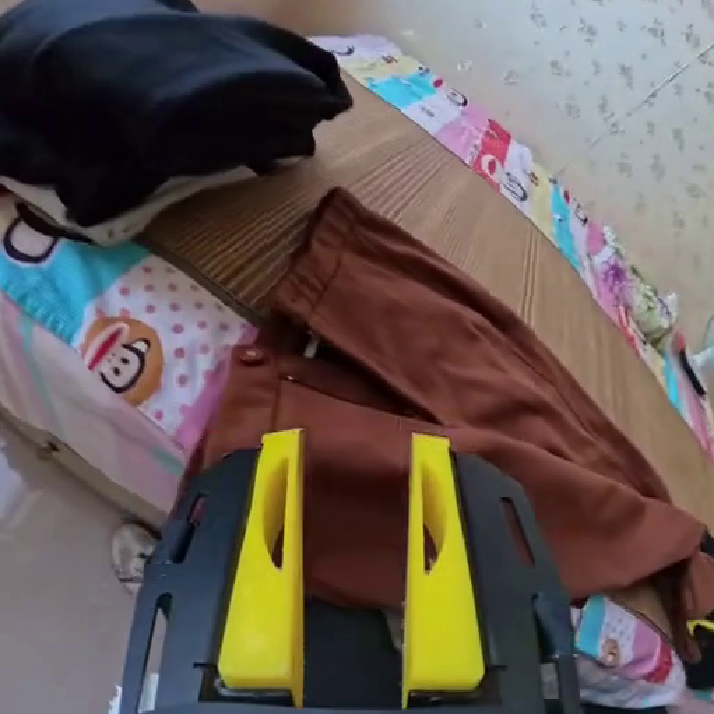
Where along the depth axis is pixel (387, 91), counting from the camera? Tell me briefly.
=> 92.3 centimetres.
distance from camera to pixel (51, 228)? Tell me briefly.
=> Depth: 26.7 centimetres.
From this vantage point, how far off is pixel (150, 463)? Tell me briefly.
=> 31.2 centimetres, roughly.
Compute the depth of pixel (379, 178) in camera coordinates. Tell me briefly.
=> Pixel (379, 178) sits about 60.0 centimetres away.
Does pixel (685, 232) lie beyond 200 centimetres of the camera?
=> No
Is pixel (470, 264) or pixel (419, 147) the nearer one? Tell me briefly.
=> Pixel (470, 264), I think.
Estimate, in the real 3D scene, the distance from pixel (379, 178) to pixel (470, 264). Tell me briefly.
=> Estimated: 19.5 centimetres.
Q: distance between pixel (150, 463) and pixel (685, 232)? Tell me briefly.
=> They're about 185.6 centimetres apart.
